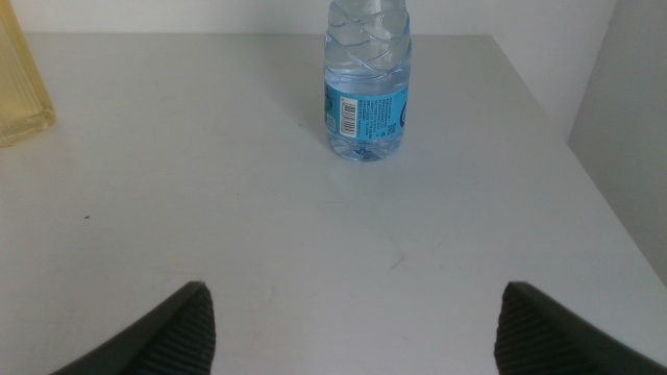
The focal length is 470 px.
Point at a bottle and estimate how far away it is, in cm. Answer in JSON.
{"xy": [367, 40], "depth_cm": 32.0}
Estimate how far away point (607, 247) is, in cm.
29.3
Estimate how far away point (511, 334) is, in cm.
10.9
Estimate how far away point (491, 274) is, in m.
0.277
